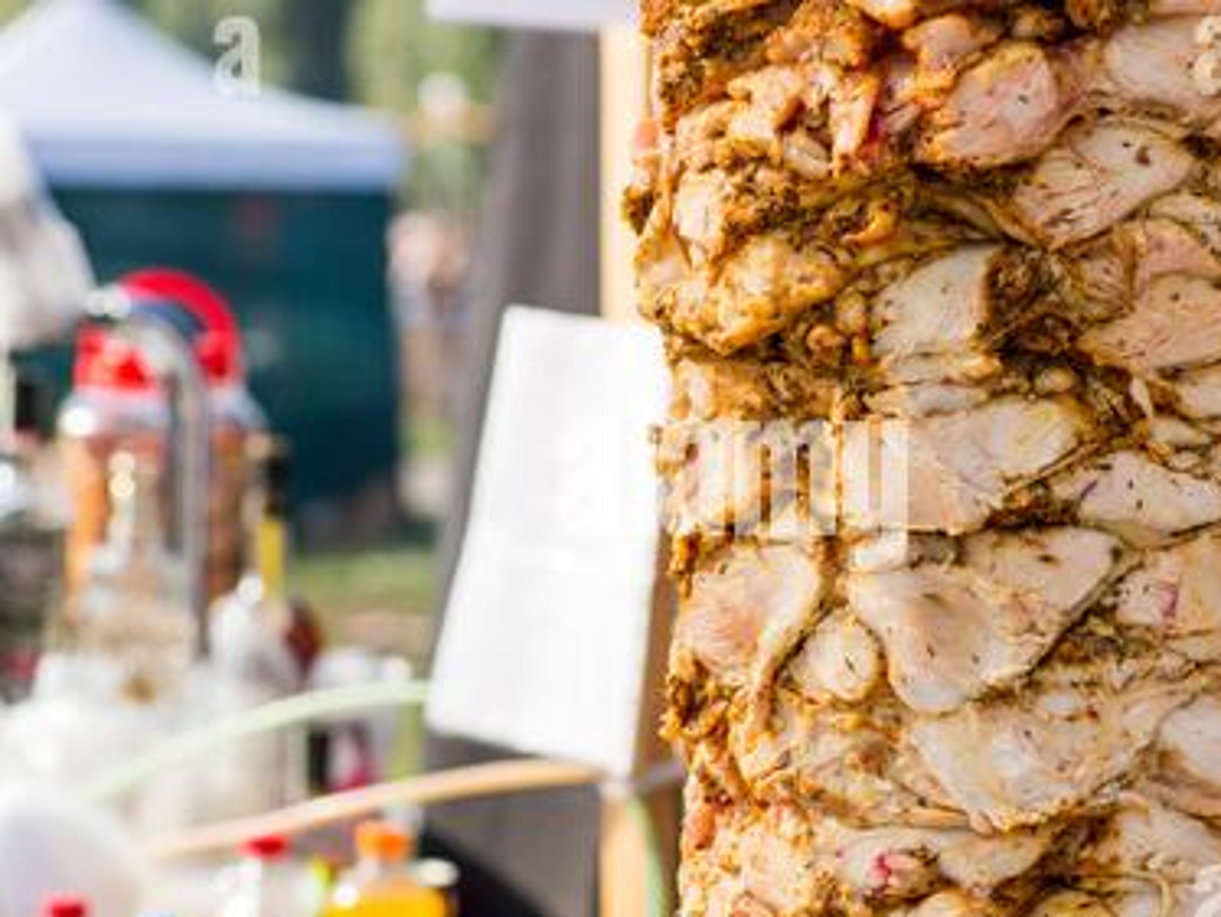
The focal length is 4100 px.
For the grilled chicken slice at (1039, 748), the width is 0.06 metres.
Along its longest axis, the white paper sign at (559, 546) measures 0.29 metres.
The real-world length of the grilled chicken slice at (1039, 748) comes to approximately 0.12 metres.
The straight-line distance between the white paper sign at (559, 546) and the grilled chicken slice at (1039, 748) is 0.89 metres.
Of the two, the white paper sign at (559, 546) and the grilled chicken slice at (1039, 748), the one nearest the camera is the grilled chicken slice.
